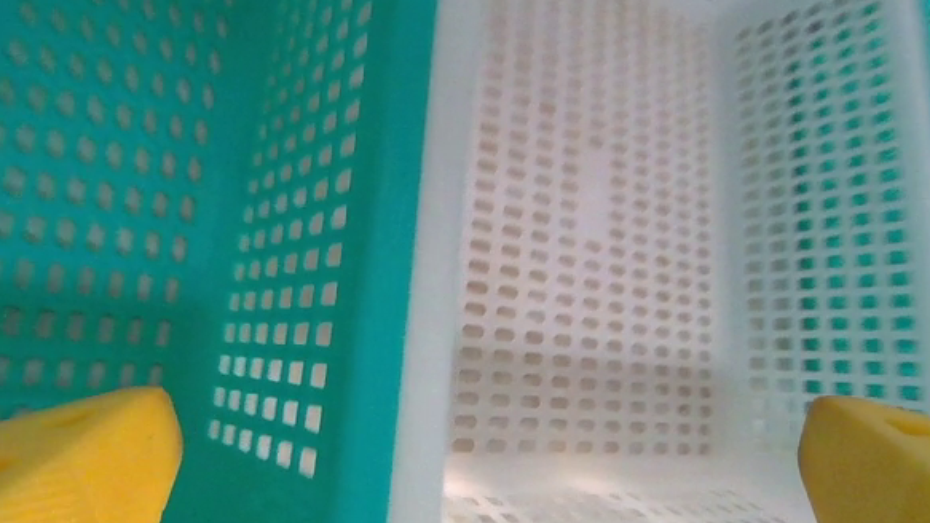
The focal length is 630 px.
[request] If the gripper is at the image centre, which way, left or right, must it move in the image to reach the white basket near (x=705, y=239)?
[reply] right
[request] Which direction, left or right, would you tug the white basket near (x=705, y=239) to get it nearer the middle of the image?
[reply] left
